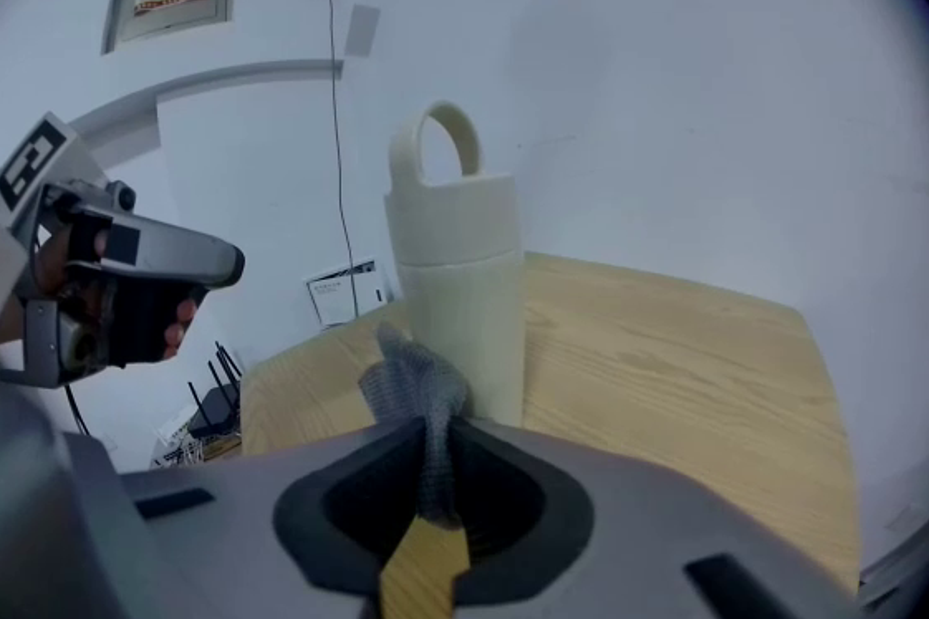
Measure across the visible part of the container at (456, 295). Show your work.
Actual size ≈ 5.2 cm
Edges: (397, 273), (524, 257)
Size in pixels = sqrt((524 - 397)^2 + (273 - 257)^2) = 128 px
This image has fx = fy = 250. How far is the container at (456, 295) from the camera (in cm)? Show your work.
Depth = focal length * actual size / size in pixels = 250 * 5.2 / 128 = 10.2 cm
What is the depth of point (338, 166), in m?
0.861
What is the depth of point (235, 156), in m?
0.635
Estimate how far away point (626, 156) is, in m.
0.325
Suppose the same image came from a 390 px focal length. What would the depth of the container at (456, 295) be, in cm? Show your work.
Depth = focal length * actual size / size in pixels = 390 * 5.2 / 128 = 15.8 cm
